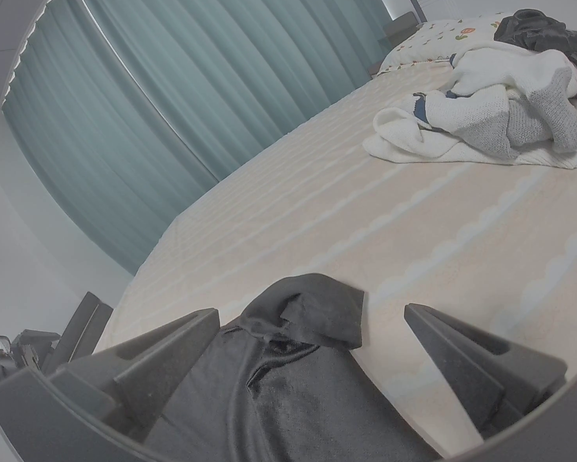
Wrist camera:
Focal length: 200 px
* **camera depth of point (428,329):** 0.070 m.
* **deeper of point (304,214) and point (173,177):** Point (173,177).
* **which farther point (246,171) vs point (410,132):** Point (246,171).
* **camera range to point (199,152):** 1.366 m.
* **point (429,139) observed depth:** 0.218 m.
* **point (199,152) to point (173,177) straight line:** 0.311 m.
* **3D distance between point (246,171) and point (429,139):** 0.820 m.
